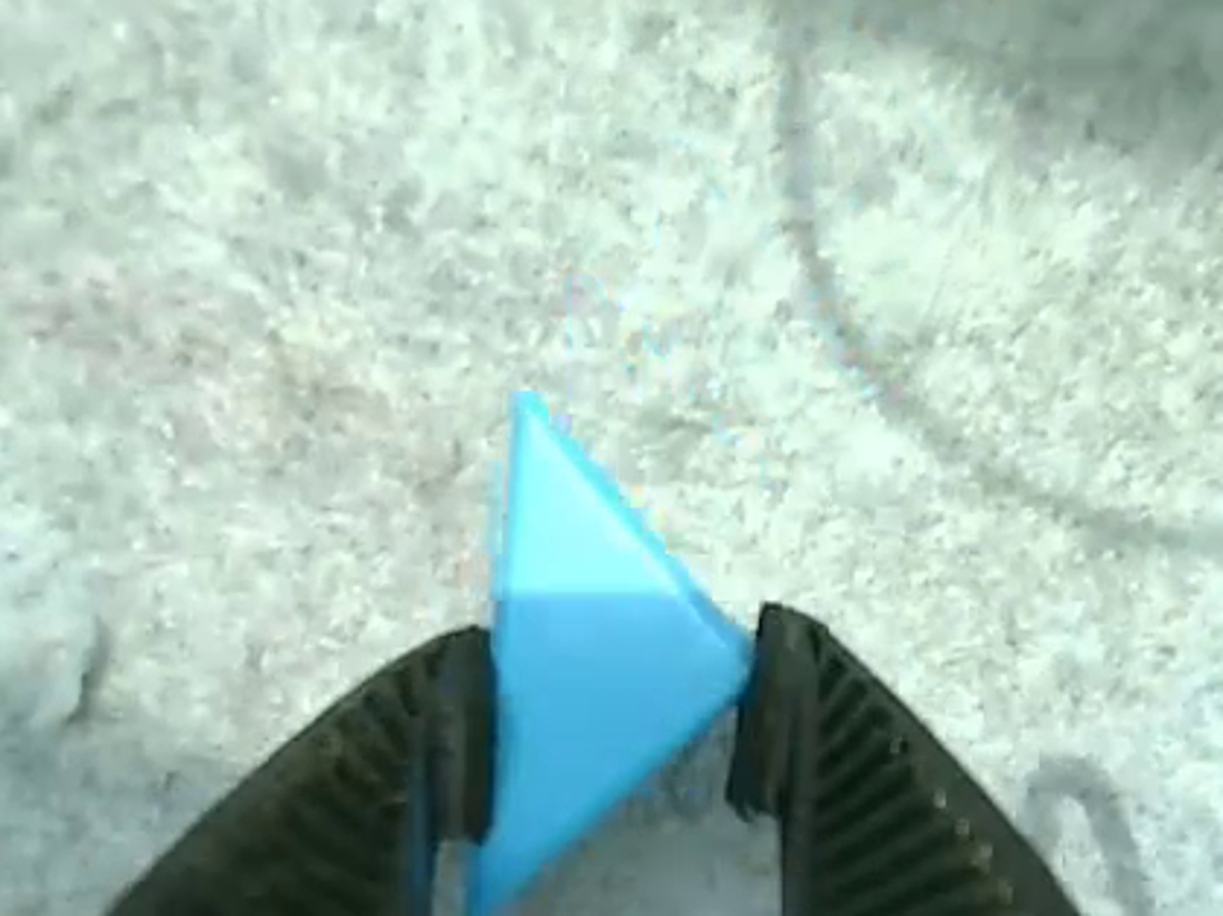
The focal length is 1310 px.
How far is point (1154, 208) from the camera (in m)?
0.14
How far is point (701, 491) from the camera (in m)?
0.14
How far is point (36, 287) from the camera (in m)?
0.14
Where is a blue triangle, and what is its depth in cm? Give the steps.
Location: (579, 637)
Endpoints: (491, 658), (744, 678)
Apparent size = √((744 - 491)² + (678 - 658)²) = 254 px
Real size ≈ 2.4 cm
Depth = focal length × real size / apparent size = 1310 × 2.4 / 254 = 12.4 cm
